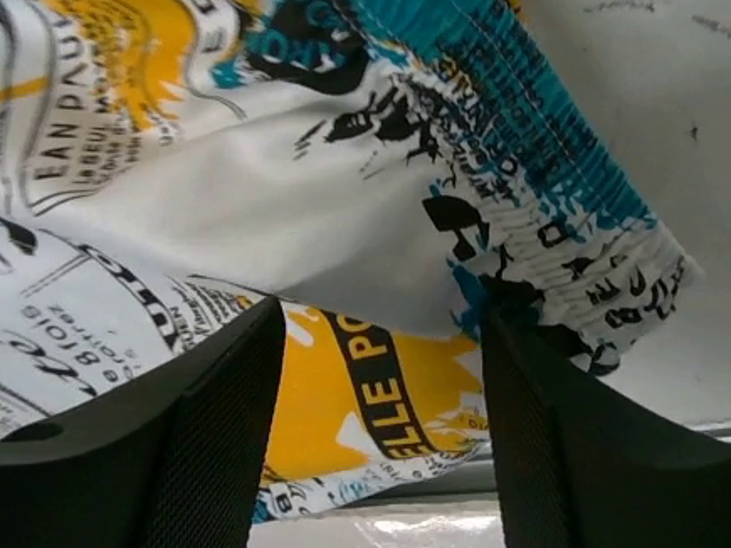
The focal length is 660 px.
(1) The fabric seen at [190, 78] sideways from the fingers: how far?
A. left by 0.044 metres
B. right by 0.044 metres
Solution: A.
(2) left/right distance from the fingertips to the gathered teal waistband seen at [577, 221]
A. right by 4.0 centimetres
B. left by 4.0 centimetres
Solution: A.
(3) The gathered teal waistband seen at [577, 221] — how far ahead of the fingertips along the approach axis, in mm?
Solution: 6 millimetres
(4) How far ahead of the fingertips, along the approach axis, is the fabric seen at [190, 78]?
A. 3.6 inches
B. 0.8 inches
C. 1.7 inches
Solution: C.
